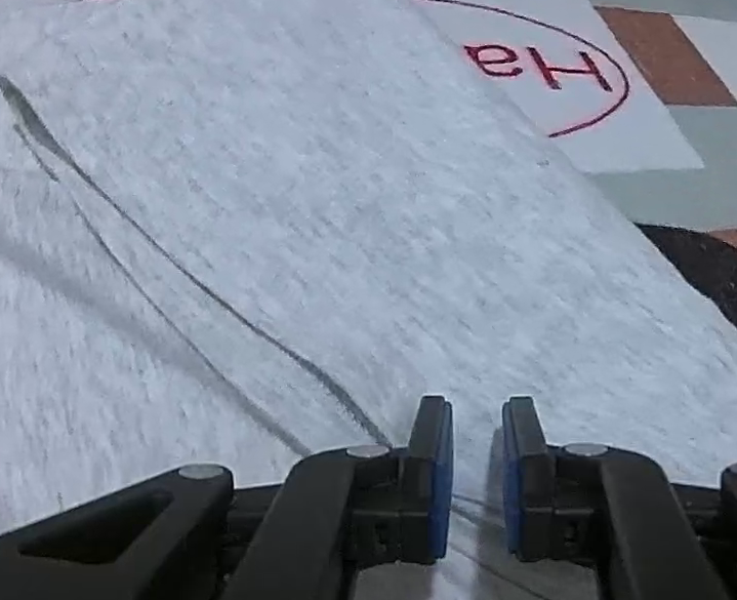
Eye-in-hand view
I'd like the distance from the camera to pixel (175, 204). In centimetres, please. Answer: I'd say 18.9cm.
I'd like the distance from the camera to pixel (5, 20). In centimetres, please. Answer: I'd say 23.3cm.
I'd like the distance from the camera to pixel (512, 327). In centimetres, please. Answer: I'd say 18.1cm.
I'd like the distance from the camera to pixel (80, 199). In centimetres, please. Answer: I'd say 18.5cm.
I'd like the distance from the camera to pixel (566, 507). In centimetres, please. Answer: I'd say 9.8cm.
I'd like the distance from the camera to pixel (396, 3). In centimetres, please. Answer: I'd say 23.8cm.
